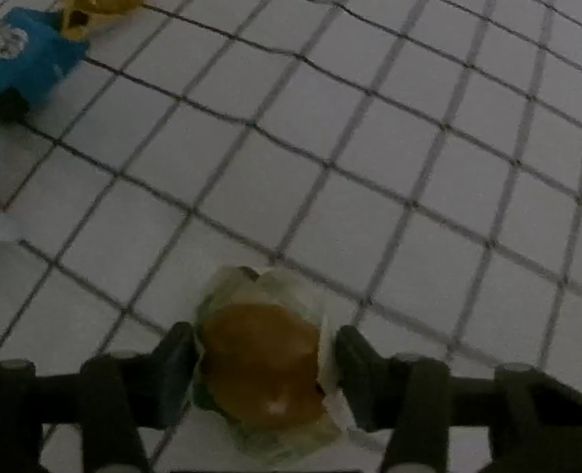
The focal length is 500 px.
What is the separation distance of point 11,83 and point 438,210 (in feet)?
0.622

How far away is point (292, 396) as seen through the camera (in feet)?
0.411

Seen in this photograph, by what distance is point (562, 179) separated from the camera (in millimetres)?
220

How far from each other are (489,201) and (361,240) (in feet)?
0.212

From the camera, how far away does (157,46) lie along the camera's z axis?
0.238 m

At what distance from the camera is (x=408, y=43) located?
0.249 metres

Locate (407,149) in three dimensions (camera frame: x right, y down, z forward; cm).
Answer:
(5.3, -3.9, 22.0)

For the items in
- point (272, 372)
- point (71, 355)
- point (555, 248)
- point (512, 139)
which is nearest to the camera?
point (272, 372)

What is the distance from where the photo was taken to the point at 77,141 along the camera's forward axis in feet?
0.695

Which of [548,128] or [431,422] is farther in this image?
[548,128]

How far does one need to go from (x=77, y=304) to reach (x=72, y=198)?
0.048 metres

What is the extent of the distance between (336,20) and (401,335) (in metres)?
0.170

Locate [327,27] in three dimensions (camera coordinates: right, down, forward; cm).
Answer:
(2.0, -11.2, 24.9)

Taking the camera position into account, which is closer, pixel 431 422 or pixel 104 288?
pixel 431 422

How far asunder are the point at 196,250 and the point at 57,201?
0.067 m

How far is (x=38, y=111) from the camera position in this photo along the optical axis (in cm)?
21.8

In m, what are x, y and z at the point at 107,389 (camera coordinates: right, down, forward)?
(-0.032, 0.027, 0.080)

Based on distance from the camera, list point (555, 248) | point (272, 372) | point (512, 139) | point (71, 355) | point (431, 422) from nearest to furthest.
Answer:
1. point (431, 422)
2. point (272, 372)
3. point (71, 355)
4. point (555, 248)
5. point (512, 139)

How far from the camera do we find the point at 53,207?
0.198m

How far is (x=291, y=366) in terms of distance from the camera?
12.6cm

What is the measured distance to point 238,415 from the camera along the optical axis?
128 mm

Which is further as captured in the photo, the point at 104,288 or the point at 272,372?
the point at 104,288

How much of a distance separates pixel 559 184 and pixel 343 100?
0.115 meters
